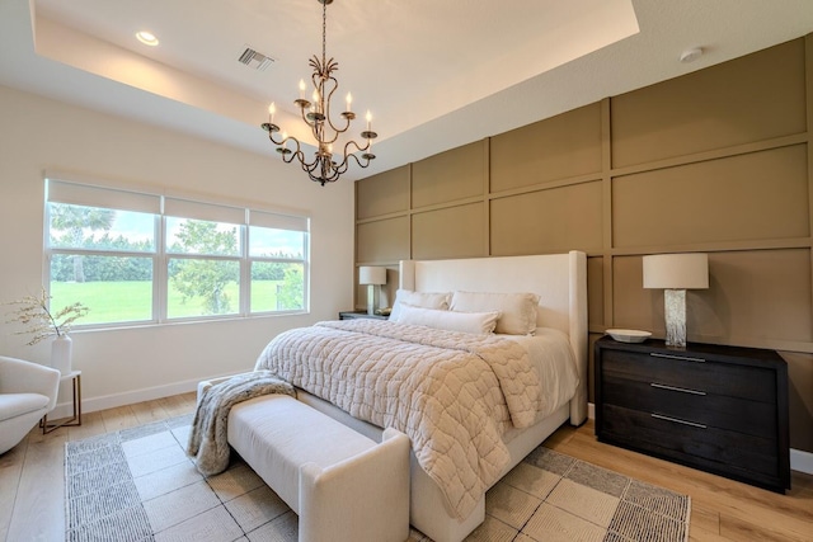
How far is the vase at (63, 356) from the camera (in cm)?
273.2
